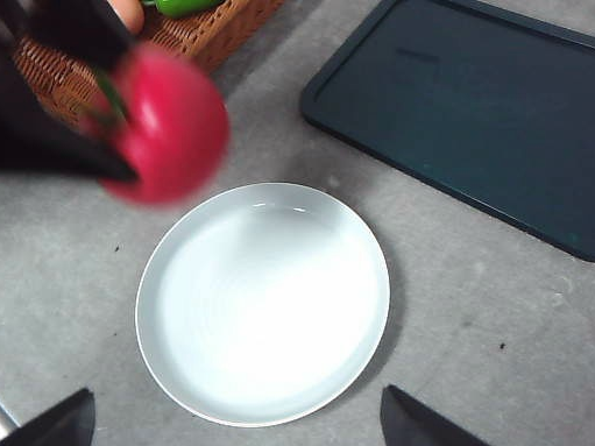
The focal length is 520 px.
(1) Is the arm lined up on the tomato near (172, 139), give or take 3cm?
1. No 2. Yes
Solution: 1
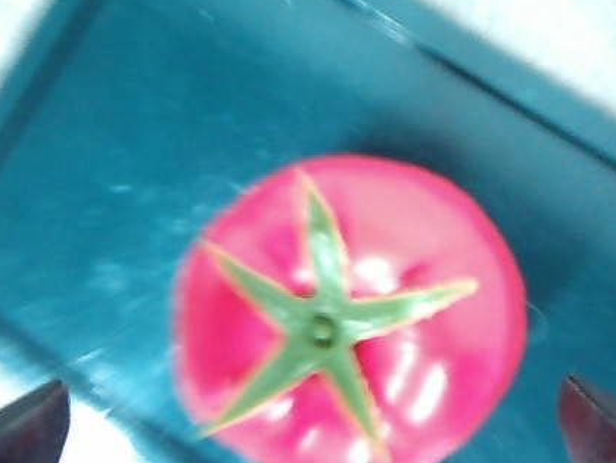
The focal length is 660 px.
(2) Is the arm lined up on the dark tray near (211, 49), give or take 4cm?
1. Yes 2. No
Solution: 2
